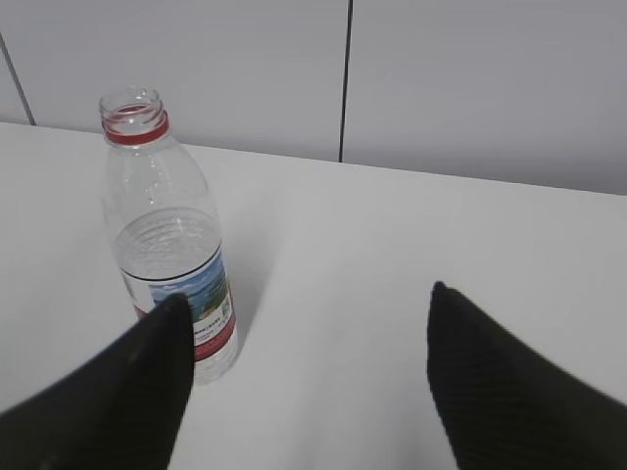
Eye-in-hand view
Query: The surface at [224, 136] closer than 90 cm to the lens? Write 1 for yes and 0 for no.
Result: 1
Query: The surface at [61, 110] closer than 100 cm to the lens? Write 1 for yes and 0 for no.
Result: 1
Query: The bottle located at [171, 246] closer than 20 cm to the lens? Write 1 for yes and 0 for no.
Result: 0
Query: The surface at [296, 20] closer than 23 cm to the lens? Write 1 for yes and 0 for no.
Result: 0
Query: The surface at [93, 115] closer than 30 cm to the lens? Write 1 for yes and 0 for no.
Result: 0
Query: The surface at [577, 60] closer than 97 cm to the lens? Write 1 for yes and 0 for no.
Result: 1
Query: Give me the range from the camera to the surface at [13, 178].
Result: 55.0 cm
